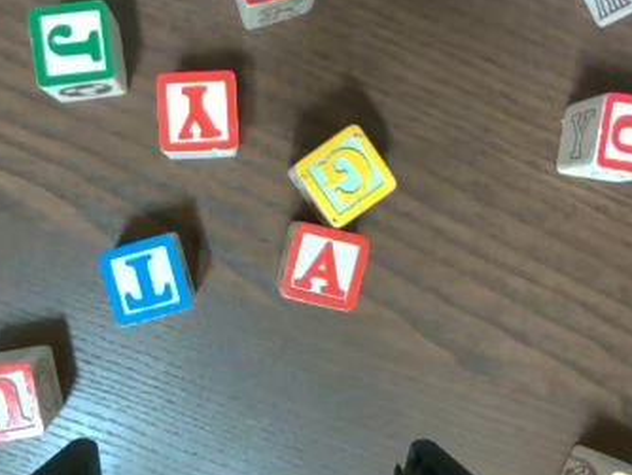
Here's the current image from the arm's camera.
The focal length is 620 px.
**Am I right that the blue-faced cube at [142, 267] is wider than 7.5 cm?**
no

**Am I right that the yellow cube at [341, 175] is wider than 8 cm?**
no

**Am I right that the red-lettered cube at [197, 95] is wider than 1.8 cm?**
yes

